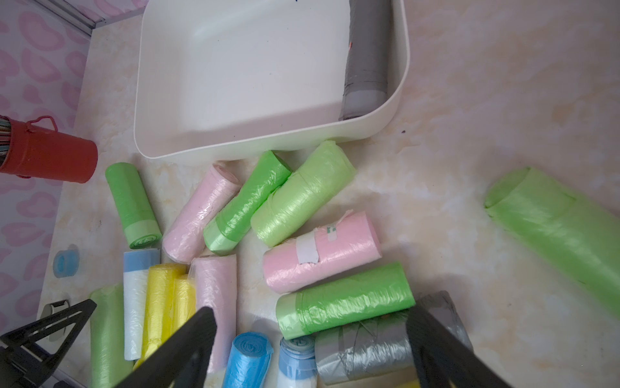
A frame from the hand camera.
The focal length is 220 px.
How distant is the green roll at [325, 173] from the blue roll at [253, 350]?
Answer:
Around 22.0 cm.
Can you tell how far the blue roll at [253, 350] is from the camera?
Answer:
Around 26.6 cm.
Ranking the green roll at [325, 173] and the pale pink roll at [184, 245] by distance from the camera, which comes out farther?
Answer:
The pale pink roll.
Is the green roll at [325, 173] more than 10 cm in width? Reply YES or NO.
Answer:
NO.
